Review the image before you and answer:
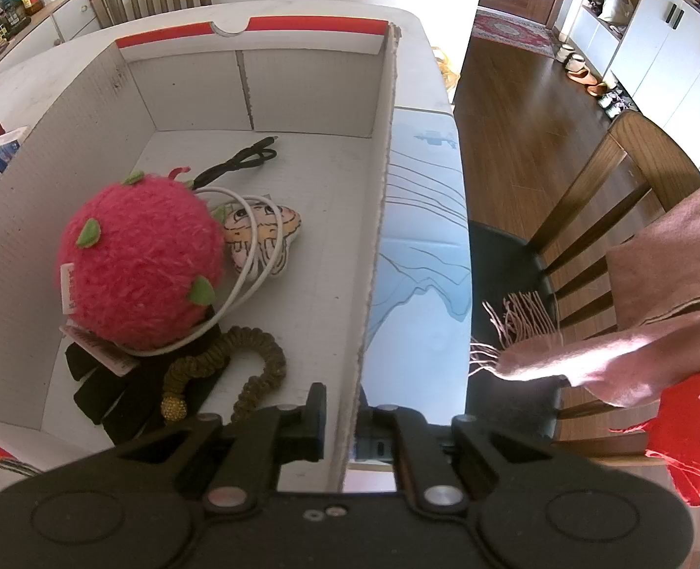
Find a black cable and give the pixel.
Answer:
(242, 159)

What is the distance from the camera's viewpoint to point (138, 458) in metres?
0.063

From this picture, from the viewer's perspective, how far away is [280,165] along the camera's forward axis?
26.7 cm

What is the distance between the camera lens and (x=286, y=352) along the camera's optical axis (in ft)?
0.678

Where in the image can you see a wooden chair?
(575, 198)

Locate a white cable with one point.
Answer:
(240, 280)

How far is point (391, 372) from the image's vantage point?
0.213 metres

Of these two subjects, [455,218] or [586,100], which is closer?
[455,218]

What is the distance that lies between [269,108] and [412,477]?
0.277m

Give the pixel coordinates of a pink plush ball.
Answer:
[144, 260]

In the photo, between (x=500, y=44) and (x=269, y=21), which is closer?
(x=269, y=21)

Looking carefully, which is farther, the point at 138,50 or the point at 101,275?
the point at 138,50

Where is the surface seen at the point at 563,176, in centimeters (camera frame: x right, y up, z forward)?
(88.9, 45.9, 129.9)

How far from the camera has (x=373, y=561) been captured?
40mm

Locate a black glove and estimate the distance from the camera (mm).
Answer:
(109,393), 175 mm

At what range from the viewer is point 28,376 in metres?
0.170

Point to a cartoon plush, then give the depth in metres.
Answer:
[262,236], 0.206 metres

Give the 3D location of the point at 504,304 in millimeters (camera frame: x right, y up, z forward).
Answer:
(254, -30, 566)

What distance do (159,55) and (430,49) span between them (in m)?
0.307

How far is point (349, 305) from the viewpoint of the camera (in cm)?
22.0

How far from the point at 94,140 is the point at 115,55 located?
71 millimetres

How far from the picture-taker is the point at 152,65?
22.0cm

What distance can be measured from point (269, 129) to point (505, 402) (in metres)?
0.496
